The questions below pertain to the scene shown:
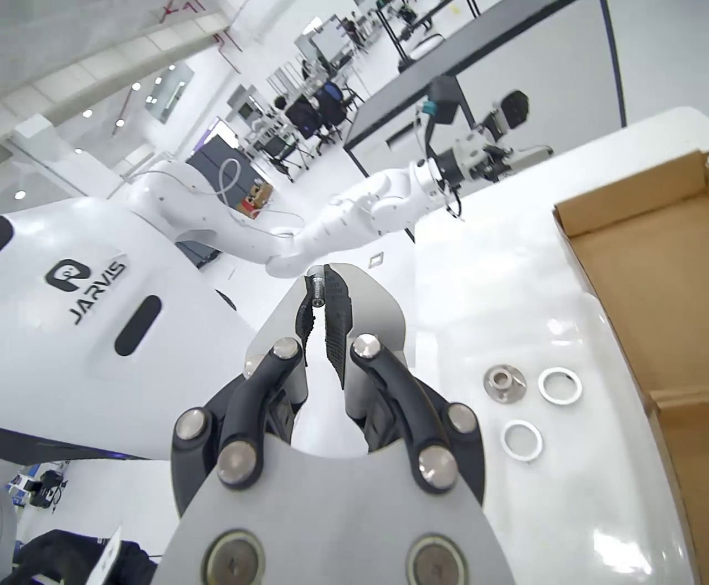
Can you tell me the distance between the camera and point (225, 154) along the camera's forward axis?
3.503 m

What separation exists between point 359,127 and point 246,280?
106.12 inches

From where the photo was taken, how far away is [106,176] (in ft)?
12.743

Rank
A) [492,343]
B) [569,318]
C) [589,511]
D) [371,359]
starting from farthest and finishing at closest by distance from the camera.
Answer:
[492,343]
[569,318]
[589,511]
[371,359]

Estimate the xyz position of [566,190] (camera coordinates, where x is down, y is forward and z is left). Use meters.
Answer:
(-0.178, 0.494, -0.454)

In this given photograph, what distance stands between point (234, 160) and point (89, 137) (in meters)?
3.278

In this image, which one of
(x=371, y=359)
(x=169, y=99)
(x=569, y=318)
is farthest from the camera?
(x=169, y=99)

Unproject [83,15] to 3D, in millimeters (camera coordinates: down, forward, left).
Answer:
(-3702, 3214, 3534)

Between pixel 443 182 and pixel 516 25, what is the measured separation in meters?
0.497

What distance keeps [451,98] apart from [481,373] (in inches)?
15.62

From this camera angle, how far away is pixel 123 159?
4.764m

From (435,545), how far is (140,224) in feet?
1.318

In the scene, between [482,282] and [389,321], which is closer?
[389,321]

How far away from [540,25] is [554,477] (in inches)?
34.41

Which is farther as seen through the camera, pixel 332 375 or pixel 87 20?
pixel 87 20

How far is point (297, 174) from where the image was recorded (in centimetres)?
363.9

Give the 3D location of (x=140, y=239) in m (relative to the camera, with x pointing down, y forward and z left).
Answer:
(-0.048, 0.309, 0.232)

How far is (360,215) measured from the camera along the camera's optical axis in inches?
18.37

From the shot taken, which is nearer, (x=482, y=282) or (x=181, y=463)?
(x=181, y=463)

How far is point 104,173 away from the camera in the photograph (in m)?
3.869

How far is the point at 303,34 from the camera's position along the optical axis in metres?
3.790

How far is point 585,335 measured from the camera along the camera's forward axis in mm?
342

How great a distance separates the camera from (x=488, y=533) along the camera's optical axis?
4.6cm
